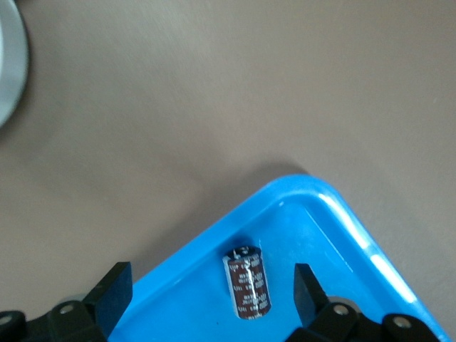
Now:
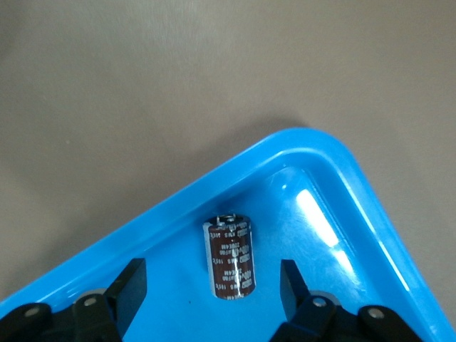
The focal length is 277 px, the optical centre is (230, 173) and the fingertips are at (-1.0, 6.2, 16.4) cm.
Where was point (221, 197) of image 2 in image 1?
[236, 235]
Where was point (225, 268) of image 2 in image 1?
[244, 293]
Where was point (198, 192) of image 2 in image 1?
[217, 234]
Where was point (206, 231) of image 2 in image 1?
[226, 264]
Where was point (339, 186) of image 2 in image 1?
[332, 218]
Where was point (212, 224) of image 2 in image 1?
[230, 257]
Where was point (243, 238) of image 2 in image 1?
[256, 267]
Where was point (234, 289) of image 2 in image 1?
[254, 310]
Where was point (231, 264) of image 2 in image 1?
[249, 289]
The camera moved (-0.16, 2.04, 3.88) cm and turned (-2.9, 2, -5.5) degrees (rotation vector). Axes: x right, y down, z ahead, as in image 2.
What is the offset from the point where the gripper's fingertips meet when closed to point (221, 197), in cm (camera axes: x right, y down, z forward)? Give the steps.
Same point in image 1: (236, 235)
Lens distortion: small
Without the rotation = (236, 235) rotated by (2.9, -2, 5.5) degrees = (221, 220)
Shift in y = 220 − 197 = 23 px
Pixels from centre = 220 − 173 = 47 px
Depth = (focal length × move down − pixels from centre × move ahead) ÷ shift = (277 × 2.04 − 47 × 3.88) ÷ 23 = (565.08 − 182.36) ÷ 23 = 382.72 ÷ 23 = 16.6 cm
Right of the camera = (x − centre x) × depth ÷ focal length = (221 − 230) × 16.6 ÷ 277 = -0.5 cm
Down from the camera = (y − centre y) × depth ÷ focal length = (197 − 173) × 16.6 ÷ 277 = 1.4 cm
From the fingertips = (right, down, depth) − fingertips = (-0.5, 1.4, 16.6) − (-1.0, 6.2, 16.4) = (0.5, -4.8, 0.2) cm
Is that point where the fingertips would close? no
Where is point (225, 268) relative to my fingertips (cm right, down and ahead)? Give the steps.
Same point in image 1: (244, 293)
Lens distortion: small
Without the rotation = (244, 293) rotated by (2.9, -2, 5.5) degrees = (223, 277)
Shift in y = 277 − 268 = 9 px, too small to triangulate
Depth ≈ 16.6 cm
Right of the camera = (x − centre x) × depth ÷ focal length = (225 − 230) × 16.6 ÷ 277 = -0.3 cm
Down from the camera = (y − centre y) × depth ÷ focal length = (268 − 173) × 16.6 ÷ 277 = 5.7 cm
From the fingertips = (right, down, depth) − fingertips = (-0.3, 5.7, 16.6) − (-1.0, 6.2, 16.4) = (0.7, -0.5, 0.2) cm
Is that point where the fingertips would close? yes
